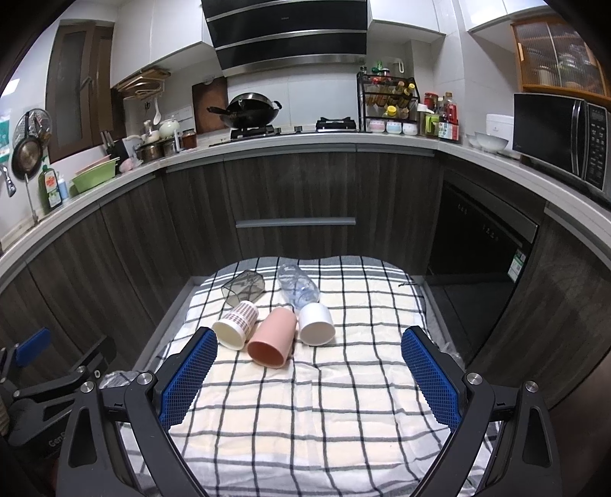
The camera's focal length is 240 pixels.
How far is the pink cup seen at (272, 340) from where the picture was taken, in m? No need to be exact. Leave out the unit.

0.39

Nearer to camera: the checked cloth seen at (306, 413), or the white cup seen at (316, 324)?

checked cloth

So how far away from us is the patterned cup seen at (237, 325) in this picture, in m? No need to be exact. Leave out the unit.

0.43

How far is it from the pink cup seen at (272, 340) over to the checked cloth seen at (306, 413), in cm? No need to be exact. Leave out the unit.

14

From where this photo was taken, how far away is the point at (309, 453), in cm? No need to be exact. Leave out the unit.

27

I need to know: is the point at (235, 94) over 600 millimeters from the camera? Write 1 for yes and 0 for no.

1

